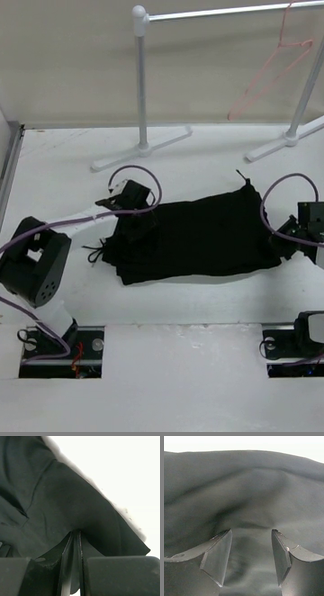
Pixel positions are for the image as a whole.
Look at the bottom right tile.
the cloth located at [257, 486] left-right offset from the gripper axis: 5mm to the right
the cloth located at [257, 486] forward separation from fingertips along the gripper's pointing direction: 34mm
